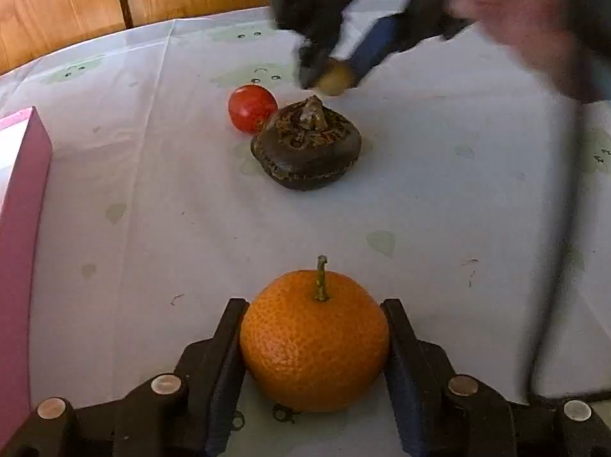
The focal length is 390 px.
Q1. If you stood in front of the camera, facing it, which way, left or right, would you turn your head to look straight at the pink tray at (15, 248)?
A1. right

Q2. Rebuilding this photo as paper cutout layers, should the orange mandarin at (315, 347) be placed in front of the dark brown wrinkled fruit at (306, 145)?
A2. yes

